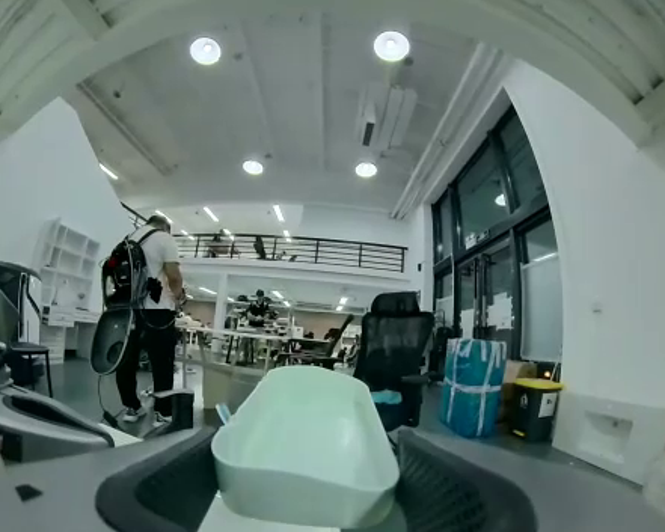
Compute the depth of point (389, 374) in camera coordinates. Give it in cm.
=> It's 125.2cm away.
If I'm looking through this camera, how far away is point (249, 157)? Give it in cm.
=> I'd say 542.9cm.
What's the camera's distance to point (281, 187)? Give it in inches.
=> Looks like 233.9in.
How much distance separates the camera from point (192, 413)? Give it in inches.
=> Maybe 12.1in.
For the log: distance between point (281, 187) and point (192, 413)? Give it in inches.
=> That's roughly 243.9in.
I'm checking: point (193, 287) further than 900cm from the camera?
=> No.
